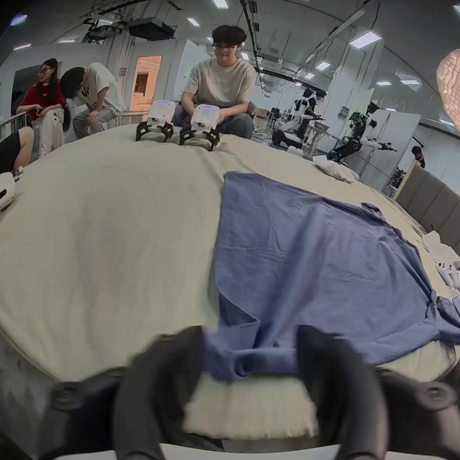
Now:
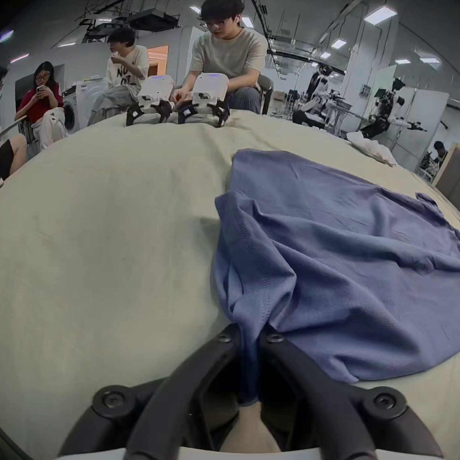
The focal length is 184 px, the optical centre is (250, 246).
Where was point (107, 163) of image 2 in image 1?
[138, 171]
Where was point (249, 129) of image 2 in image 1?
[234, 154]
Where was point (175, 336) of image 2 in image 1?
[205, 250]
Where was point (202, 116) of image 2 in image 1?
[197, 139]
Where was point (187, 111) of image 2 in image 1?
[186, 135]
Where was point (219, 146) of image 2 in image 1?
[213, 166]
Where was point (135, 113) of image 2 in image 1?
[142, 130]
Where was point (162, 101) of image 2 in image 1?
[166, 124]
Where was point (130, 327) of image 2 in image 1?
[183, 247]
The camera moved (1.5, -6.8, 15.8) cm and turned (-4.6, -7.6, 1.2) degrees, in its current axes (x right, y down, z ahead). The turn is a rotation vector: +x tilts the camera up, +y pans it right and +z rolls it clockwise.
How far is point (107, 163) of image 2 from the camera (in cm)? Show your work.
Match in image 1: (138, 171)
Lens distortion: too large to triangulate
Estimated depth ≈ 22.8 cm
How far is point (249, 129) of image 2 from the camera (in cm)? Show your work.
Match in image 1: (234, 154)
Lens distortion: too large to triangulate
Estimated depth ≈ 44.0 cm
